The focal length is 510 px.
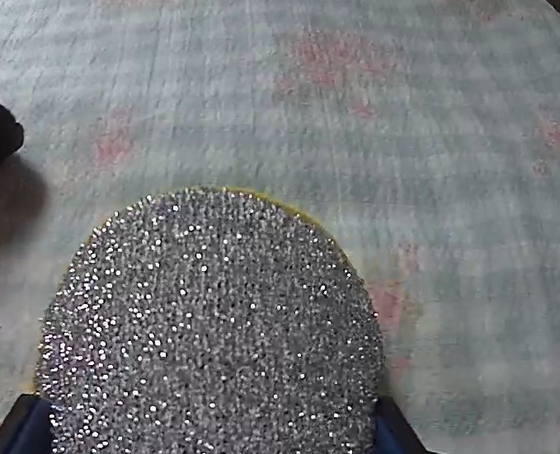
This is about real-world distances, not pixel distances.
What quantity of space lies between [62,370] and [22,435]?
1.9cm

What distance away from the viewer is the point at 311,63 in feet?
0.61

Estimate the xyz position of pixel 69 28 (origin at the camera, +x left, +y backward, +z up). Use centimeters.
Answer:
(9.0, -20.1, 9.1)

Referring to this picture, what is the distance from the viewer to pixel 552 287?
13.6 cm

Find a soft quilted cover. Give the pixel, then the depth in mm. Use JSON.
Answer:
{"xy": [489, 57], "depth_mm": 194}

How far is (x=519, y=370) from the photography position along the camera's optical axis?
12.2 cm

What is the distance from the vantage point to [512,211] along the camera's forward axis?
0.15m

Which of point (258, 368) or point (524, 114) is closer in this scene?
point (258, 368)

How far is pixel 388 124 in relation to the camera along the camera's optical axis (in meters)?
0.17

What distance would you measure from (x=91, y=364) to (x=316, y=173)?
0.291 ft

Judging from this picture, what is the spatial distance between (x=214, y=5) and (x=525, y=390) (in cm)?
19.0

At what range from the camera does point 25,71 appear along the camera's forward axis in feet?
0.60

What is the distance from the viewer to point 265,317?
10.7cm

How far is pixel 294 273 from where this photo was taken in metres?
0.11

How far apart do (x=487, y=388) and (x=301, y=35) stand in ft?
0.48

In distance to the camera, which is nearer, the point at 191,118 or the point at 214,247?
the point at 214,247

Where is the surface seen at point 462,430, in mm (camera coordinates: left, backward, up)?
(-47, -114, -49)

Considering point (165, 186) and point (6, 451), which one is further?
point (165, 186)
